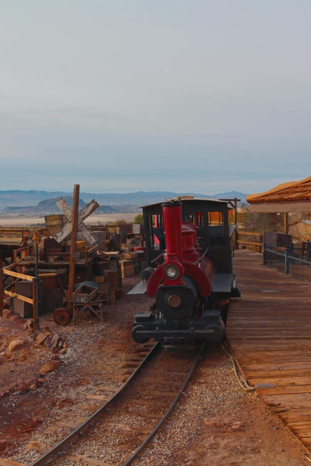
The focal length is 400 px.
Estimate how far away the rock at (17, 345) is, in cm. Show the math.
Edge pixels: (8, 350), (23, 340)
Real span: about 42.3 cm
Apparent span = sqrt((23 - 8)^2 + (350 - 340)^2) = 18 px
Distance = focal length * real span / apparent span = 400 * 42.3 / 18 = 940.0 cm
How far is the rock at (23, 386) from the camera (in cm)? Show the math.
Edge pixels: (14, 386), (30, 386)
Real span: about 26.4 cm
Apparent span = 30 - 14 = 16 px
Distance = focal length * real span / apparent span = 400 * 26.4 / 16 = 660.0 cm
